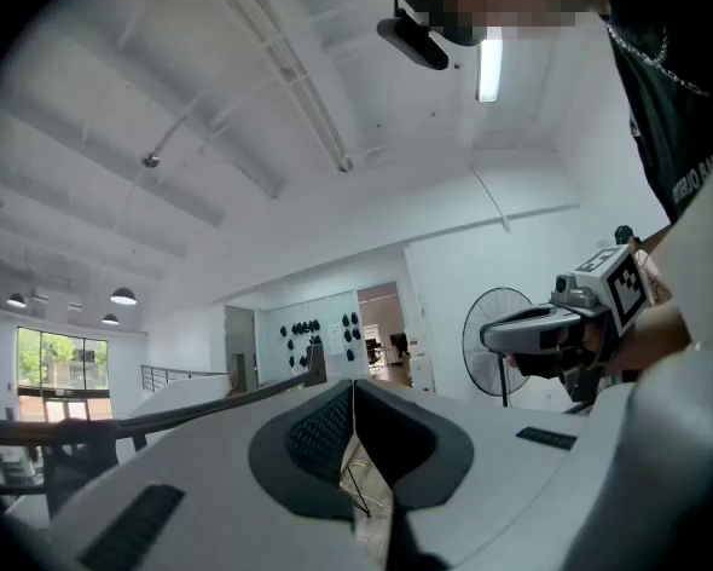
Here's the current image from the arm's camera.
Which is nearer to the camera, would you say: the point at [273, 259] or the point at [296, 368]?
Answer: The point at [273, 259].
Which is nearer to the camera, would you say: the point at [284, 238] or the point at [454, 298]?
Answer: The point at [454, 298].
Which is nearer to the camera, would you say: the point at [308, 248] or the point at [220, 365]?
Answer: The point at [308, 248].
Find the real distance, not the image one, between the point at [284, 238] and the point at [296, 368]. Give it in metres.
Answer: 2.97 metres.
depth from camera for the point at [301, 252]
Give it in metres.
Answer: 2.11 metres.
